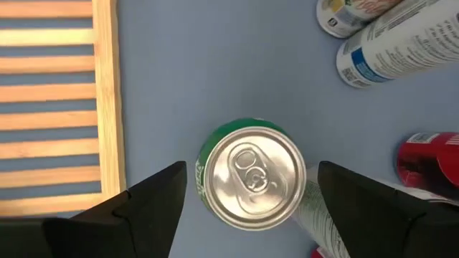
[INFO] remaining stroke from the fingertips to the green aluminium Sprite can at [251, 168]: 1.4 centimetres.
